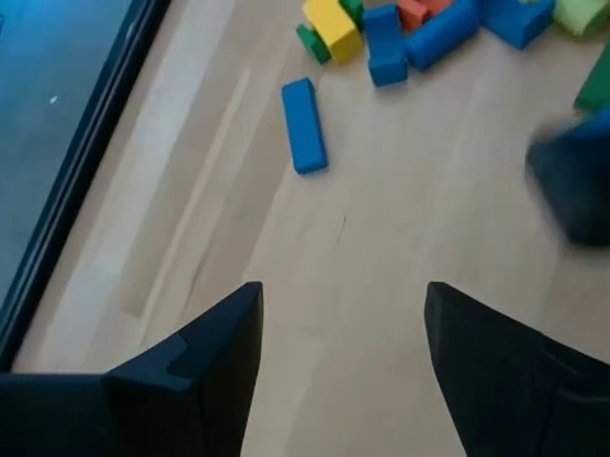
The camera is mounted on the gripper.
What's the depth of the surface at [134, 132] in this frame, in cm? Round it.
47 centimetres.
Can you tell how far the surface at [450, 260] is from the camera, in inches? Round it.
13 inches.
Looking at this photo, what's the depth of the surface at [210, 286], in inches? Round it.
15 inches.
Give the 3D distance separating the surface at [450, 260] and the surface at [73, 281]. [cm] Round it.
40 centimetres.
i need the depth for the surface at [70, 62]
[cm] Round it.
202 centimetres.
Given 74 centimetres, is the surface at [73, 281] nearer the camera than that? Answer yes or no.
Yes.
